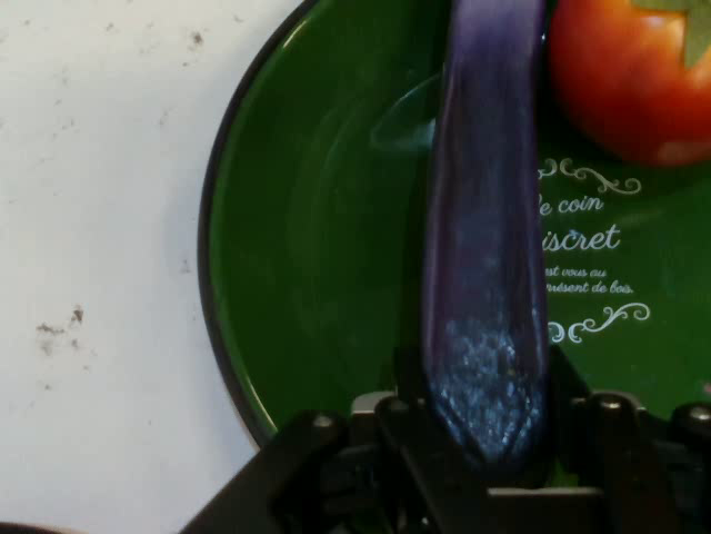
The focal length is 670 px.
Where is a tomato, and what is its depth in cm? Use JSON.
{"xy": [633, 72], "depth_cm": 18.8}
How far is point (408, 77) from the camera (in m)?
0.246
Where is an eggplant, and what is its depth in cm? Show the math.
Position in the image: (486, 256)
Opposite edges: (427, 235), (540, 235)
Size in pixels = 540 - 427 = 113 px
True size ≈ 3.0 cm
Depth = focal length · true size / size in pixels = 670 · 3.0 / 113 = 17.8 cm
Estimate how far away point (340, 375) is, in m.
0.217
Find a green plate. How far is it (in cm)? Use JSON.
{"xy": [322, 256], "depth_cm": 23.0}
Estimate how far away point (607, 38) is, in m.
0.190
